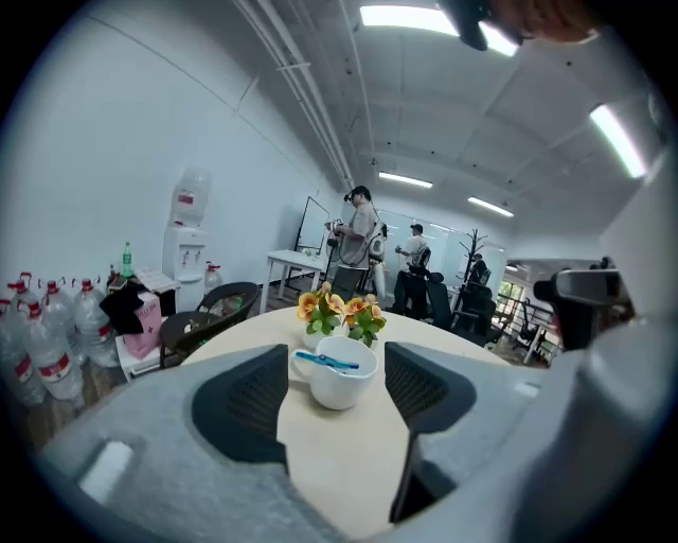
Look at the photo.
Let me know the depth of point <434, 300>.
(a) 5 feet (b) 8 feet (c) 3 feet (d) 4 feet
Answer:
a
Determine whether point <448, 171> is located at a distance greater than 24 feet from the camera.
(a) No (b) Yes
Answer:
a
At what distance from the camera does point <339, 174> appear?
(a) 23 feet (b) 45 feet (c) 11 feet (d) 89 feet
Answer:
c
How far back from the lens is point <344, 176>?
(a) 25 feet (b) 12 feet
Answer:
b
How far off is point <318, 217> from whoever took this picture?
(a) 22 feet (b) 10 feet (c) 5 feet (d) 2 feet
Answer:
b
